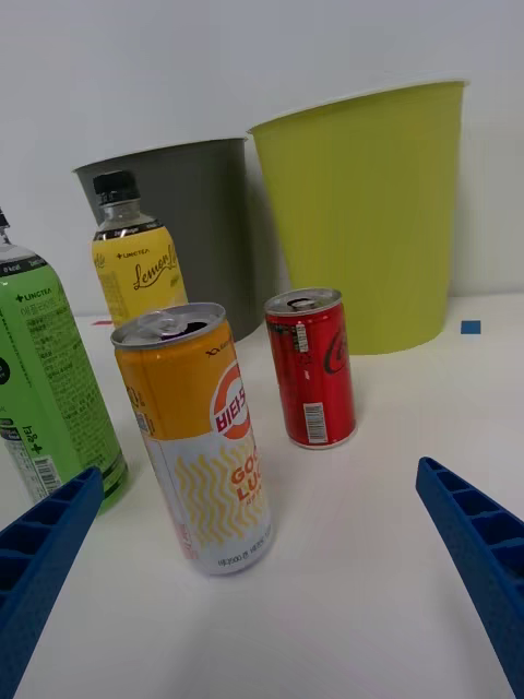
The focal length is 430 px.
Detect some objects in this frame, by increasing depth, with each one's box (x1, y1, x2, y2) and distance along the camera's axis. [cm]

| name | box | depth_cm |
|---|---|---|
| orange and white can | [111, 304, 272, 574] | 17.4 |
| green bottle | [0, 210, 128, 508] | 25.2 |
| red soda can | [264, 288, 356, 449] | 26.8 |
| yellow bottle | [92, 170, 188, 327] | 31.3 |
| yellow-green bin | [251, 81, 465, 354] | 36.3 |
| dark gray bin | [75, 138, 263, 340] | 44.2 |

